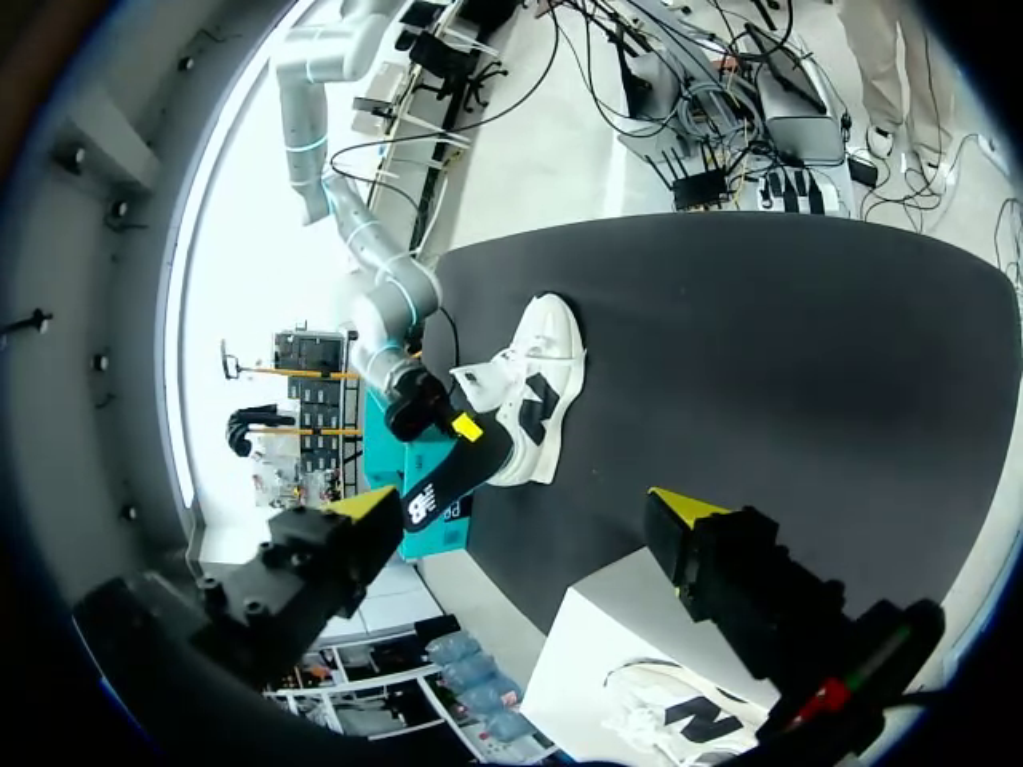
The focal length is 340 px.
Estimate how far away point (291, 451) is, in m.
2.690
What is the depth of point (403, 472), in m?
1.000
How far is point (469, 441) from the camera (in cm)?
46.4
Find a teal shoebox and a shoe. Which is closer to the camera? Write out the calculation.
Teal shoebox: at (392, 462), depth ≈ 97.1 cm
Shoe: at (531, 379), depth ≈ 44.7 cm
Comparison: 44.7 < 97.1
Closer to the camera: shoe
